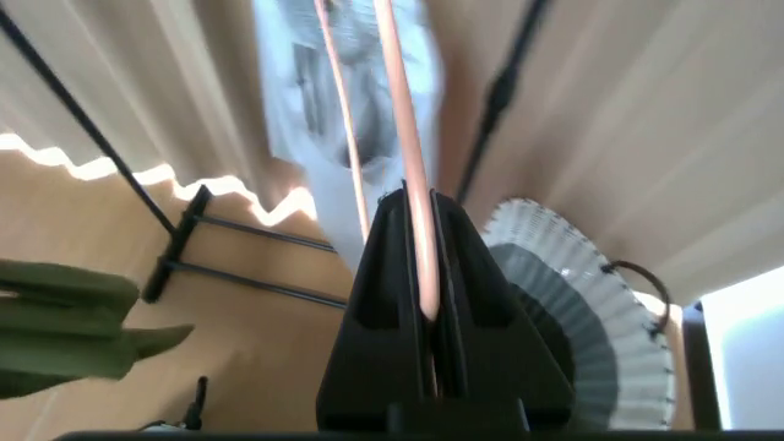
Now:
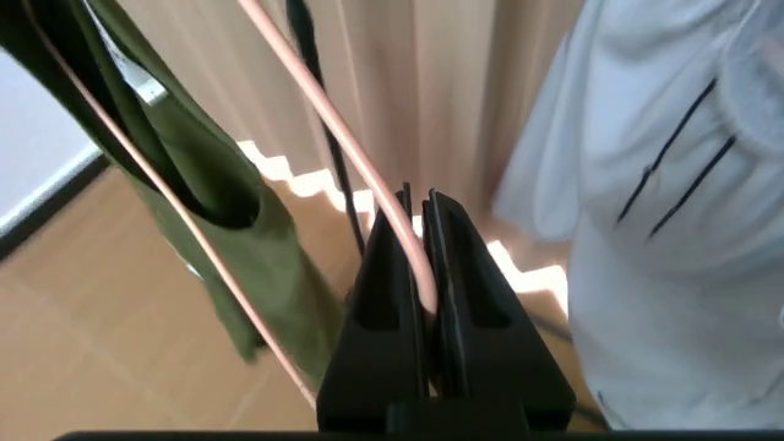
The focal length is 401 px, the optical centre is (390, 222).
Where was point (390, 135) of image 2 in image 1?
[152, 92]
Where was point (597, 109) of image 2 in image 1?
[267, 36]
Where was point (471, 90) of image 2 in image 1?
[189, 33]
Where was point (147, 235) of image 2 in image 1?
out of view
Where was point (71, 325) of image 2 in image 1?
out of view
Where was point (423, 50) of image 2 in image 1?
out of view
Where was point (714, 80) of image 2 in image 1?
out of view
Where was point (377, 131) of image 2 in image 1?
[138, 89]
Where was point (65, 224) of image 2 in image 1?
out of view
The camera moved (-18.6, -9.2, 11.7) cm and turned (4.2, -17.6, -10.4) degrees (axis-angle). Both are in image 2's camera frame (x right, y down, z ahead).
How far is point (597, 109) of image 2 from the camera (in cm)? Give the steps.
In image 1: (267, 36)
Lens distortion: small
Without the rotation = (267, 36) rotated by (-4.2, 17.6, 10.4) degrees = (425, 69)
Parallax in x = 425 - 597 = -172 px
Pixels from centre = 425 - 390 = 35 px
Depth = (focal length · move right - pixels from centre · move ahead) / parallax = (401 · (-18.6) - 35 · 11.7) / (-172) = (-7458.6 - 409.5) / (-172) = -7868.1 / (-172) = 45.7 cm
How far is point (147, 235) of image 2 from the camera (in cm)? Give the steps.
In image 1: out of view, so can't triangulate
Estimated depth ≈ 138.2 cm
